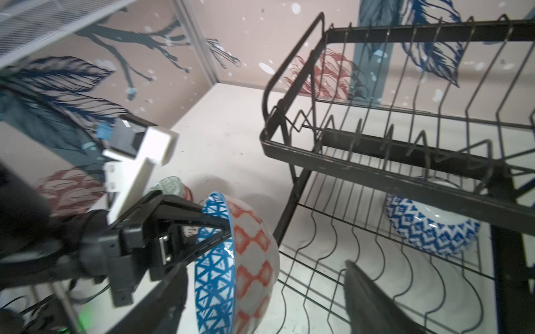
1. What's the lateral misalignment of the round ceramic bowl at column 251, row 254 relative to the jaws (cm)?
1.0 centimetres to the left
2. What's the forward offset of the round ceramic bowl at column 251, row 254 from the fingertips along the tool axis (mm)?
24 millimetres
